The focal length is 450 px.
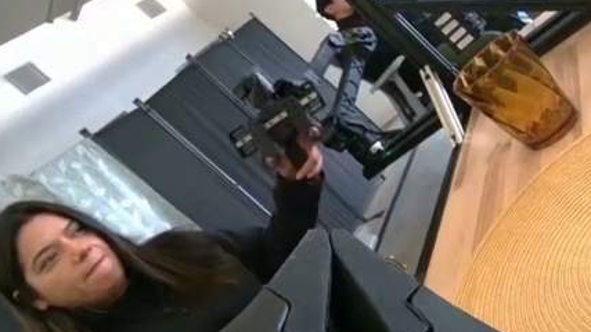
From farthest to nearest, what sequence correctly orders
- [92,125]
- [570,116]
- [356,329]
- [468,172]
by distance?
[92,125], [468,172], [570,116], [356,329]

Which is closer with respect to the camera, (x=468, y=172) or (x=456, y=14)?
(x=468, y=172)

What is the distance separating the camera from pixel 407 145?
88.3 centimetres

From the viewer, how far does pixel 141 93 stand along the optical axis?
3.374 m

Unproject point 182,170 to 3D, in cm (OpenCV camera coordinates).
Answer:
(-76.8, 3.3, 304.7)

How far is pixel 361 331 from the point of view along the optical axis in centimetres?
7.7

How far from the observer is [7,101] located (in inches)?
117.39

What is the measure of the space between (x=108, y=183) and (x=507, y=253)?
2779 mm

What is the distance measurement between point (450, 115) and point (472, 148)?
0.094 meters

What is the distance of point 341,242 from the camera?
9.6 centimetres

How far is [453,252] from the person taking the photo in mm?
495

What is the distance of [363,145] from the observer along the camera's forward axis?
931mm

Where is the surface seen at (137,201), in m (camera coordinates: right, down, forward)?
(-0.996, 0.222, 2.832)

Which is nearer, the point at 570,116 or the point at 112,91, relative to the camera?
the point at 570,116

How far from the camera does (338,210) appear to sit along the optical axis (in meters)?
3.359

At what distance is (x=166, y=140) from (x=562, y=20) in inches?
109.05

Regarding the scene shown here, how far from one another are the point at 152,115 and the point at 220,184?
27.12 inches

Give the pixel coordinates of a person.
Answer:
[116,275]
